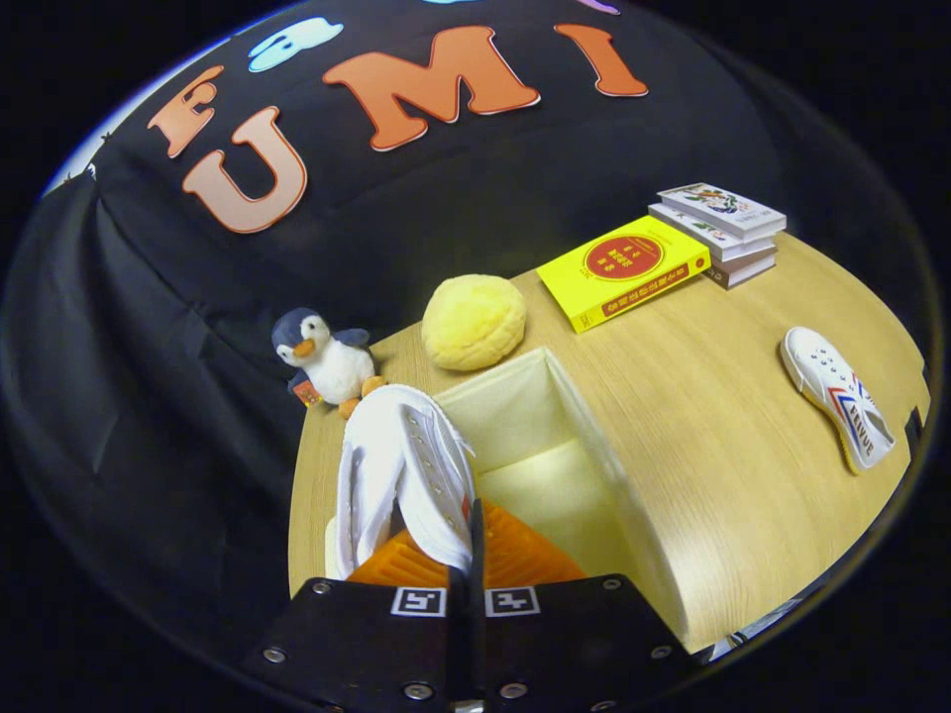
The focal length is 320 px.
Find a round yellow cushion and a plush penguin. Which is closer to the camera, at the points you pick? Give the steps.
Round yellow cushion: pixel (474, 322), depth: about 43.5 cm
Plush penguin: pixel (324, 357), depth: about 52.3 cm
Depths: 43.5 < 52.3
Answer: round yellow cushion
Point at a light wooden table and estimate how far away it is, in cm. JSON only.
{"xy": [733, 465], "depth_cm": 23.1}
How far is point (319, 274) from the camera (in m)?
0.697
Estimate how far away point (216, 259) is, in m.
0.616
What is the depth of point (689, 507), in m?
0.230
